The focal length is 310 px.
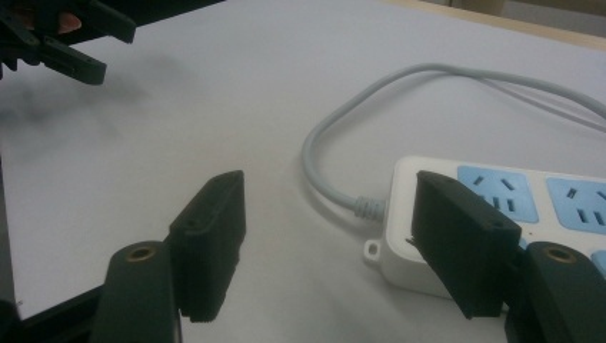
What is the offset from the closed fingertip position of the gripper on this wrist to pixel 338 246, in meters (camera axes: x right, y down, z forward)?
(0.011, 0.036, 0.063)

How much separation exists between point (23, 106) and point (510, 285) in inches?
16.80

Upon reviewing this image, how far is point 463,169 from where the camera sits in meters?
0.169

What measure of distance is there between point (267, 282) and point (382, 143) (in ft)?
0.435

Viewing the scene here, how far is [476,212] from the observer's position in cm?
7.5

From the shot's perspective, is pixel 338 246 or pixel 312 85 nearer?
pixel 338 246

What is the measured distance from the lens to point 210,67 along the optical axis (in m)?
0.347

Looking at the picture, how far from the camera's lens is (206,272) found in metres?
0.068

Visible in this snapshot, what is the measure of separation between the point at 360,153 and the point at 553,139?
14.1cm

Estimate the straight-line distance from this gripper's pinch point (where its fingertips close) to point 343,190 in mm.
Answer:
94

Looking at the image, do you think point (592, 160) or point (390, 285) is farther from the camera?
point (592, 160)

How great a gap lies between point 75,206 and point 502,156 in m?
0.299

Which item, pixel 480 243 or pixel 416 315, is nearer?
pixel 480 243

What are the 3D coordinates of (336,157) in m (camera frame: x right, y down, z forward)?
(0.025, -0.010, 0.227)

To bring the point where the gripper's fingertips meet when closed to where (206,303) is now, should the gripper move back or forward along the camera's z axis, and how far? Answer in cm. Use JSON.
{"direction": "back", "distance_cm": 4.3}

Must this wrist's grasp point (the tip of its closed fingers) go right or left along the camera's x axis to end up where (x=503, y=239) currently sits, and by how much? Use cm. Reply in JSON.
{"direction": "right", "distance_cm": 3.5}

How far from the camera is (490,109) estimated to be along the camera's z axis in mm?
256

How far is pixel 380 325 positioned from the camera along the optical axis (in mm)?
144

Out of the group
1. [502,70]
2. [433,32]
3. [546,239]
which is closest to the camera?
[546,239]

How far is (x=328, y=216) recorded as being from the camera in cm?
19.1

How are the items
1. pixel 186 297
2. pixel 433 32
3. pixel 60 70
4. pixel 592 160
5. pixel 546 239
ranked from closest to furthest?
pixel 186 297
pixel 546 239
pixel 592 160
pixel 60 70
pixel 433 32

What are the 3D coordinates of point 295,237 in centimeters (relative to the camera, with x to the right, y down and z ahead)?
(-0.4, 3.9, 18.1)

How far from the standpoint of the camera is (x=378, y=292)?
0.508ft

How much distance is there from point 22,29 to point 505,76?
401mm

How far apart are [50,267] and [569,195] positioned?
0.282 m

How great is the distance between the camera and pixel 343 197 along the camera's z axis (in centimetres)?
17.7

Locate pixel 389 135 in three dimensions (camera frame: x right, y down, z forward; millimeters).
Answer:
(68, -28, 242)
